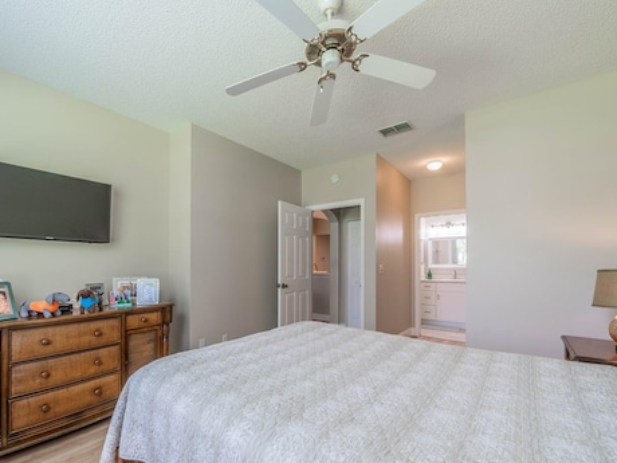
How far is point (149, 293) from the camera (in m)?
2.873
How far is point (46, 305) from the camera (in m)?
2.168
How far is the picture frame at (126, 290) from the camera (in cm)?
284.8
